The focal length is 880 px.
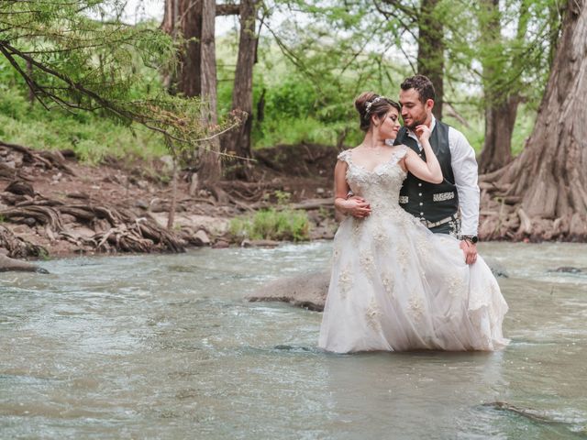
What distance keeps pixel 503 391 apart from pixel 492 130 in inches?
823

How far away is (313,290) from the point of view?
9820 millimetres

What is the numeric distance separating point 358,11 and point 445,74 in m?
2.83

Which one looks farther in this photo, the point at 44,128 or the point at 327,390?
the point at 44,128

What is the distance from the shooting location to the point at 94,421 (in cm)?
481

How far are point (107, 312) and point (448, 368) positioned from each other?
3.99 metres

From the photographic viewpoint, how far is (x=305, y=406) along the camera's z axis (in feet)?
17.1

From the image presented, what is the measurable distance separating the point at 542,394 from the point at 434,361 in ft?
3.65

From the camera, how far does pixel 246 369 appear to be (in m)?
6.25

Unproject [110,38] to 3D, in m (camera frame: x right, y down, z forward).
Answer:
(-1.93, -1.91, 9.28)

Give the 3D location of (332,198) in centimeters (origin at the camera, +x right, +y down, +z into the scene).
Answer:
(96, -53, 2170)

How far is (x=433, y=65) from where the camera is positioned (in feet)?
74.5

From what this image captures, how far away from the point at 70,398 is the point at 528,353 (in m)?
3.65

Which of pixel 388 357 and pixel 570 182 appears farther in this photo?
pixel 570 182

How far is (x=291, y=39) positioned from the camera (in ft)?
78.7

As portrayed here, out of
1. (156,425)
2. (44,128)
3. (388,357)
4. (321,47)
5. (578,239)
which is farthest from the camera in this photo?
(321,47)

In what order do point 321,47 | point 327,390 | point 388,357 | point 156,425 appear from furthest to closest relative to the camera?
point 321,47 → point 388,357 → point 327,390 → point 156,425

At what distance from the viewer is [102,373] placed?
238 inches

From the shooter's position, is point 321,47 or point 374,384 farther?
point 321,47

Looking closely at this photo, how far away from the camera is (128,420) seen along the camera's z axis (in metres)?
4.84

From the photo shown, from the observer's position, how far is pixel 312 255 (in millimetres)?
15297

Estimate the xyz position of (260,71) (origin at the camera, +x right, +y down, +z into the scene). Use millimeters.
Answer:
(-1069, -4895, 28906)

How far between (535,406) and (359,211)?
225cm
